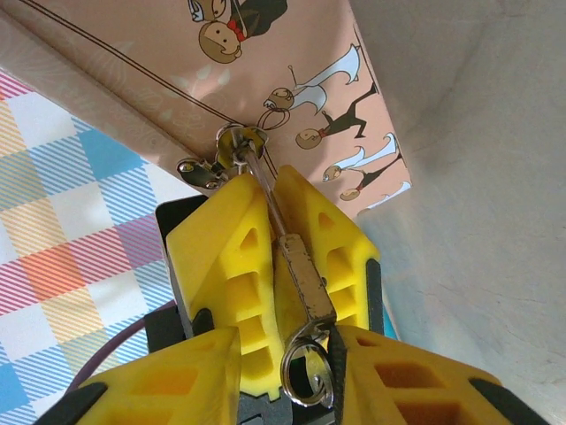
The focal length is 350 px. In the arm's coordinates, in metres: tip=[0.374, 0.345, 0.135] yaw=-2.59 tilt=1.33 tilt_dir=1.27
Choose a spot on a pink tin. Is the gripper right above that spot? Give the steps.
Pink tin: at (292, 53)
Going straight down, the gripper lands at: (288, 343)
Error right in the image ≈ -0.085 m
Error up in the image ≈ 0.014 m
Image right, in the arm's axes = (cos(yaw), sin(yaw)) = (cos(-2.59), sin(-2.59)) = (-0.852, -0.524)
Image up, in the arm's axes = (-sin(yaw), cos(yaw)) = (0.524, -0.852)
Move = error right * image right + error up * image up = -0.085 * (-0.852, -0.524) + 0.014 * (0.524, -0.852) = (0.080, 0.033) m
Target = tip + move = (0.374, 0.345) + (0.080, 0.033) = (0.454, 0.378) m
Distance to move = sqrt(0.080^2 + 0.033^2) = 0.087 m
Lined up (within 0.02 m)? 0.087 >= 0.02, so no
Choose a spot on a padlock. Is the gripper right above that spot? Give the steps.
Padlock: at (305, 270)
Going straight down, the gripper lands at: (288, 343)
Error right in the image ≈ -0.014 m (as if seen from straight overhead; perspective puts the point's pixel right of the landing spot)
Error up in the image ≈ 0.009 m
Image right, in the arm's axes = (cos(yaw), sin(yaw)) = (cos(-2.59), sin(-2.59)) = (-0.852, -0.524)
Image up, in the arm's axes = (-sin(yaw), cos(yaw)) = (0.524, -0.852)
Move = error right * image right + error up * image up = -0.014 * (-0.852, -0.524) + 0.009 * (0.524, -0.852) = (0.017, 0.000) m
Target = tip + move = (0.374, 0.345) + (0.017, 0.000) = (0.391, 0.345) m
Distance to move = sqrt(0.017^2 + 0.000^2) = 0.017 m
Lined up (within 0.02 m)? 0.017 < 0.02, so yes
